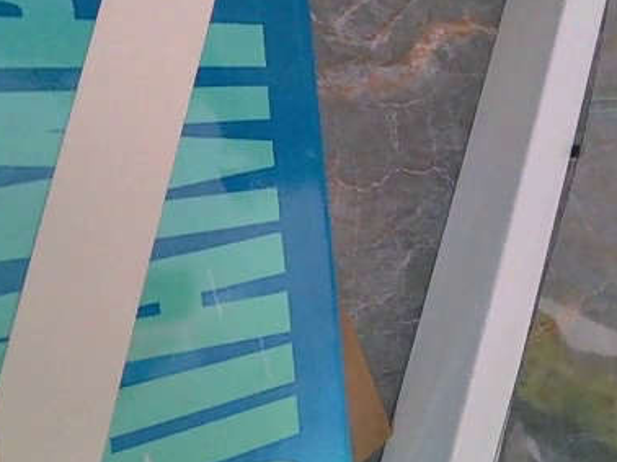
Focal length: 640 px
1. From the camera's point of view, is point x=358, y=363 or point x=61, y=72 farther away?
point x=358, y=363
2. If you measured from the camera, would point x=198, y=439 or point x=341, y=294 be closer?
point x=198, y=439
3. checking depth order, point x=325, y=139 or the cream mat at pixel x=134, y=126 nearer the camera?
cream mat at pixel x=134, y=126
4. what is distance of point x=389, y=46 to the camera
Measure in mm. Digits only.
185
